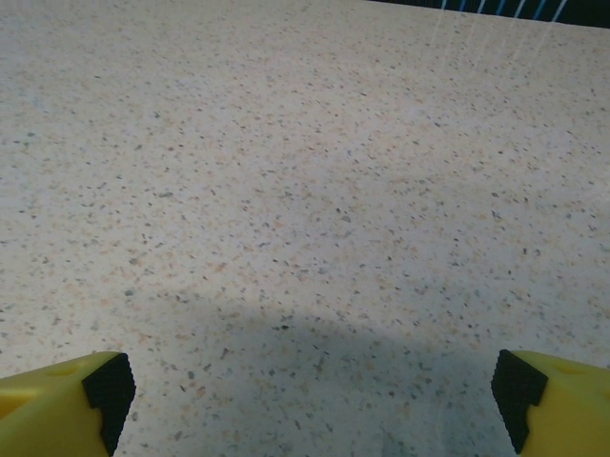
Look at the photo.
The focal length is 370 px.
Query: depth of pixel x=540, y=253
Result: about 19.3cm
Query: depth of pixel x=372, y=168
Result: about 22.6cm
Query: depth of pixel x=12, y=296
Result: about 17.0cm
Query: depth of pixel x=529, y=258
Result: about 19.1cm
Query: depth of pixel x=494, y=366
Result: about 15.7cm
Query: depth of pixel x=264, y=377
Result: about 15.2cm
